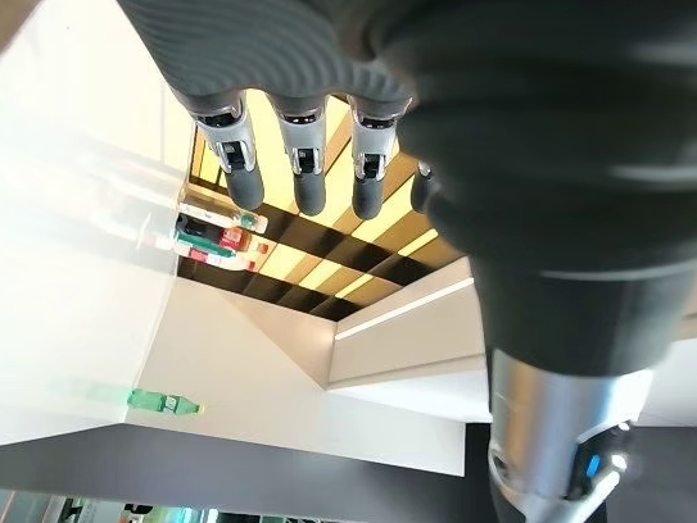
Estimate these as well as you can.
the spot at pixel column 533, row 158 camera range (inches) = 2.3
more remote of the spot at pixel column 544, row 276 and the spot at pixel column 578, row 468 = spot at pixel column 578, row 468
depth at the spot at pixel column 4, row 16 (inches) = 5.9
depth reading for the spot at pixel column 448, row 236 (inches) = 2.9
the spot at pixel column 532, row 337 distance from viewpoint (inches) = 2.9
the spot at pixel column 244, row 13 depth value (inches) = 3.0
